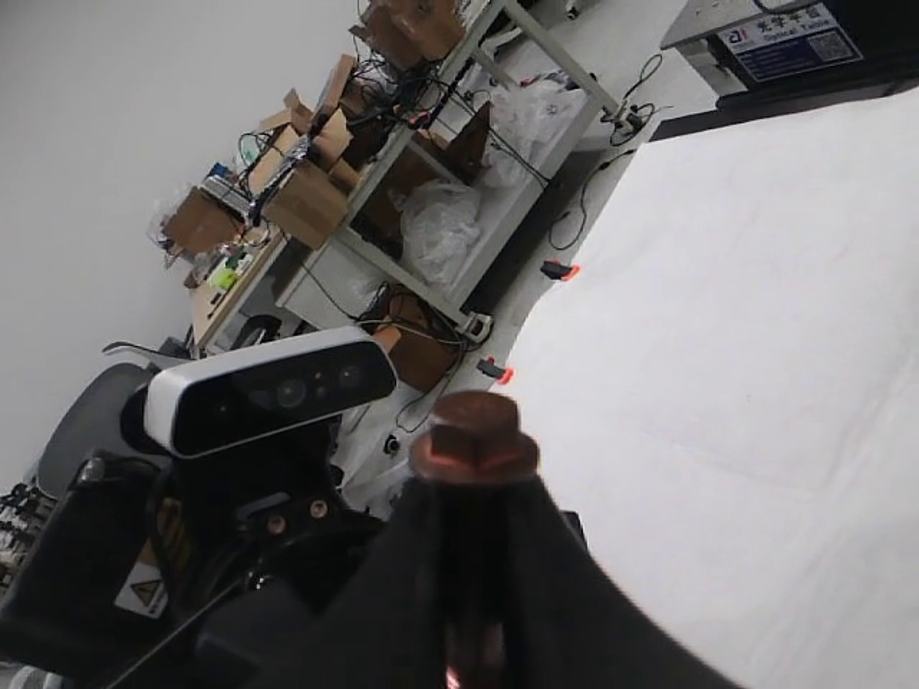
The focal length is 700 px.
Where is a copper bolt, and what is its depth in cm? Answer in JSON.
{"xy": [477, 445], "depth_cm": 9.9}
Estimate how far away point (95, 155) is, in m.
3.683
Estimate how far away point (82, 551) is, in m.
0.211
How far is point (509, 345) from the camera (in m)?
2.442
